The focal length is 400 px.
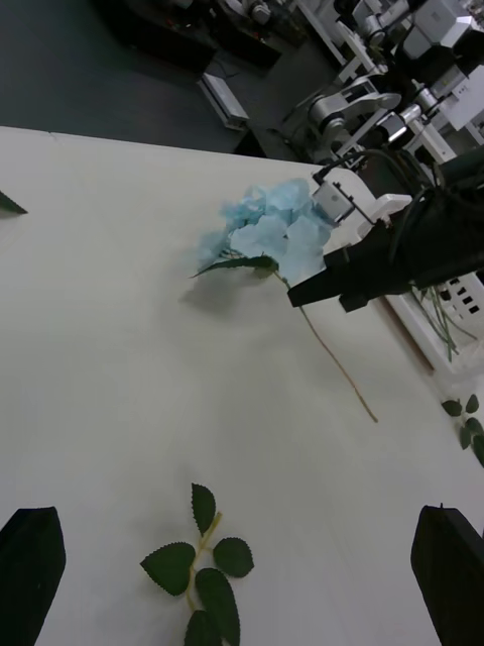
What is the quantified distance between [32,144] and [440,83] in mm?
2140

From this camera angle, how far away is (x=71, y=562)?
0.845 ft

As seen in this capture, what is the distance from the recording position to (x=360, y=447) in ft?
1.649

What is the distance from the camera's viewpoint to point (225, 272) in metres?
0.517

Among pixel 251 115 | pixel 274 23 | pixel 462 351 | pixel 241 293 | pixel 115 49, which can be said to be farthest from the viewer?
pixel 274 23

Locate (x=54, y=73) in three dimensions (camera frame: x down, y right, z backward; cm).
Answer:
(-113.2, -83.6, -176.8)

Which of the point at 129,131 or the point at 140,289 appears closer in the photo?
the point at 140,289

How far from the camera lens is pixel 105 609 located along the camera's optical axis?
0.840 feet

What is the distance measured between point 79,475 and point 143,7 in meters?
2.763

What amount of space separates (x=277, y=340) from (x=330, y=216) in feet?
0.561

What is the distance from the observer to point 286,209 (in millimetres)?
440

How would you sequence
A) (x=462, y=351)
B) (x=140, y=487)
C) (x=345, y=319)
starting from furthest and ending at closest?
1. (x=462, y=351)
2. (x=345, y=319)
3. (x=140, y=487)

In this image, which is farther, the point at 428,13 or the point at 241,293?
the point at 428,13

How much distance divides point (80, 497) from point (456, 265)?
0.365 metres

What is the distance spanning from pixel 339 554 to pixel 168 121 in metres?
2.268

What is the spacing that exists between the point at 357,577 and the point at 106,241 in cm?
43.2

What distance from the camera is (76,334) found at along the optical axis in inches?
13.51

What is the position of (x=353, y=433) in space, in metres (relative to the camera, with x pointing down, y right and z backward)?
(0.142, 0.146, -0.509)

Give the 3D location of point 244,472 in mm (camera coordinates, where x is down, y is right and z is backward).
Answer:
(143, 4, -376)

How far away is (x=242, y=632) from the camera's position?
30.1 centimetres

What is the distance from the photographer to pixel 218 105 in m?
2.549

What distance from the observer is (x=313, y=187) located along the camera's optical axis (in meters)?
0.859

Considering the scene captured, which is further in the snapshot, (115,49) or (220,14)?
(220,14)
